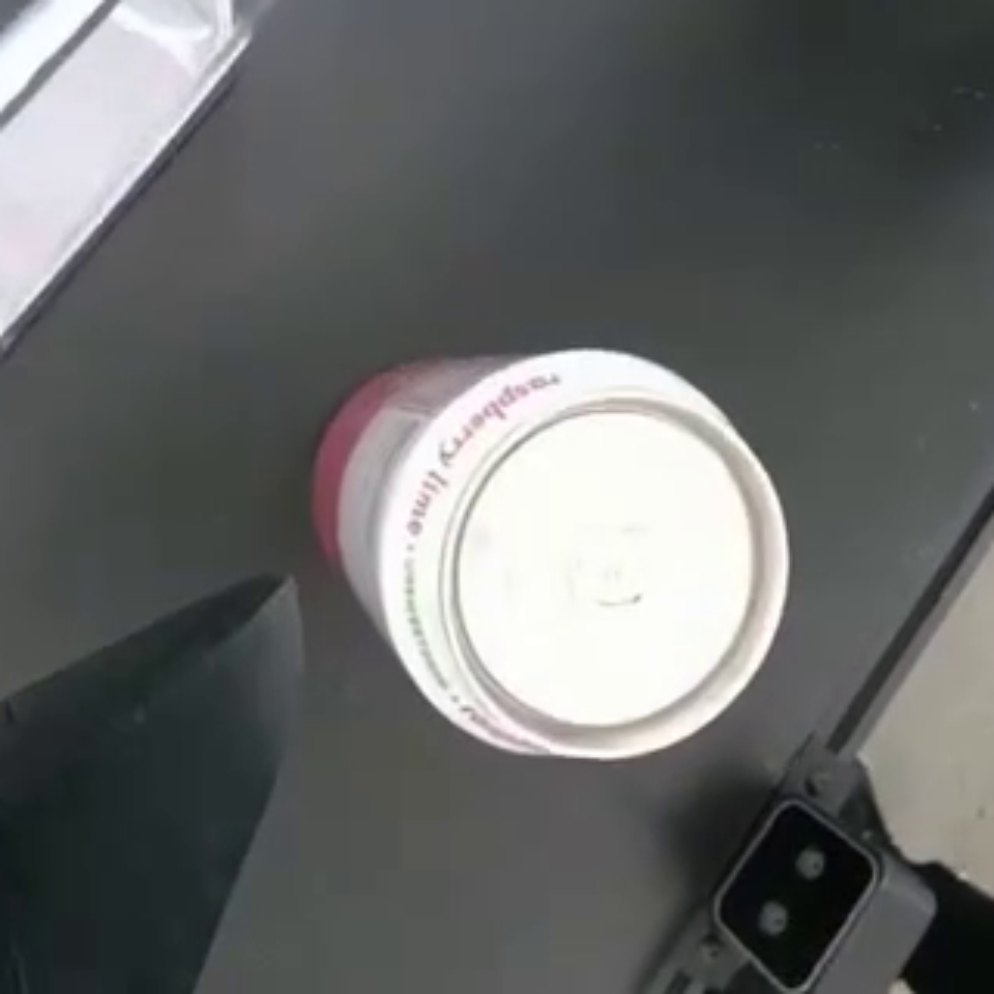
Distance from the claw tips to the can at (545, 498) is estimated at 0.037 m.
